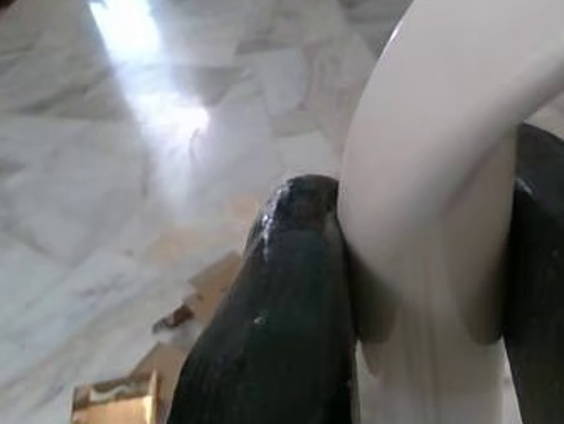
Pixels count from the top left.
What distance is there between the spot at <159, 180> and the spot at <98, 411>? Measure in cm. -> Approximately 60.5 centimetres.
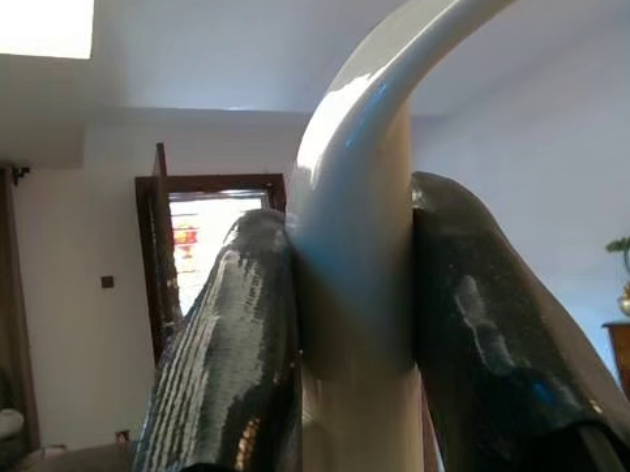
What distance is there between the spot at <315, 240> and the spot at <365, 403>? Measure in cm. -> Approximately 2.9 centimetres.
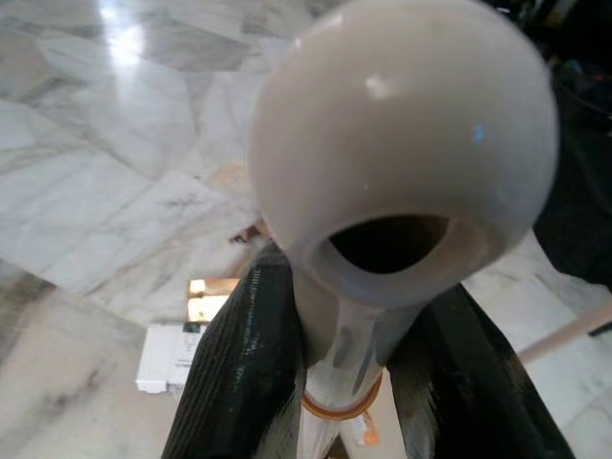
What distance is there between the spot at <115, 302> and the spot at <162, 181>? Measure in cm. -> Approximately 34.3 centimetres.
